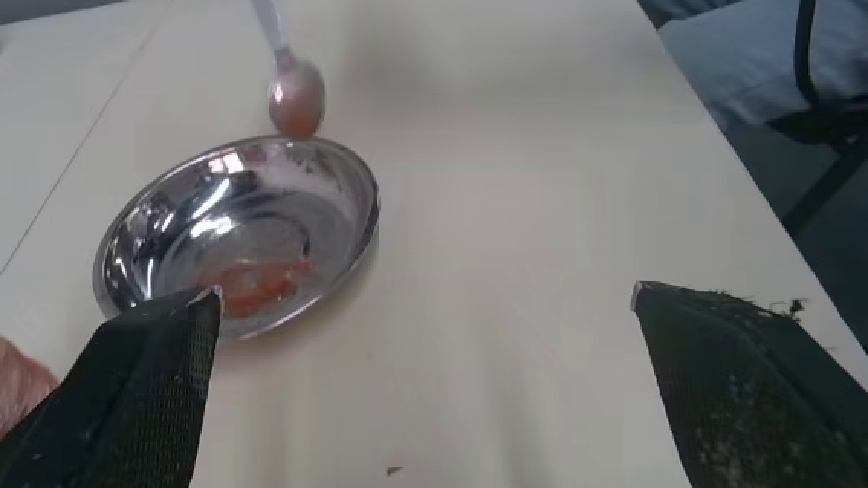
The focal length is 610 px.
estimated width of the metal dish = 0.14 m
3D distance between the spoon at (295, 94) and the metal dish at (268, 219) = 0.07 m
